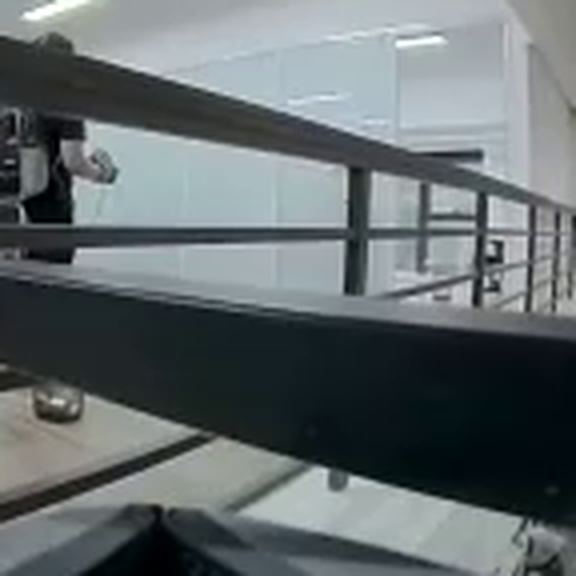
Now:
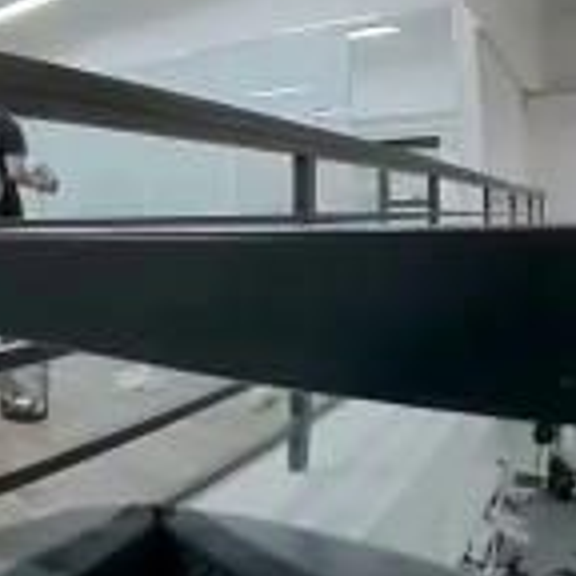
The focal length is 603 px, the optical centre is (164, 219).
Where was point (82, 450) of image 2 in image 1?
[126, 464]
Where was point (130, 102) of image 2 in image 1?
[192, 108]
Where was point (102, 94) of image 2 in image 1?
[165, 99]
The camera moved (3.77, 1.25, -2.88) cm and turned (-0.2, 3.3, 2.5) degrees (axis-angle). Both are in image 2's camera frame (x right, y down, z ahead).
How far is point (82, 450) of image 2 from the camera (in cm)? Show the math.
In image 1: (126, 464)
Lens distortion: too large to triangulate
Estimated depth ~ 86.6 cm
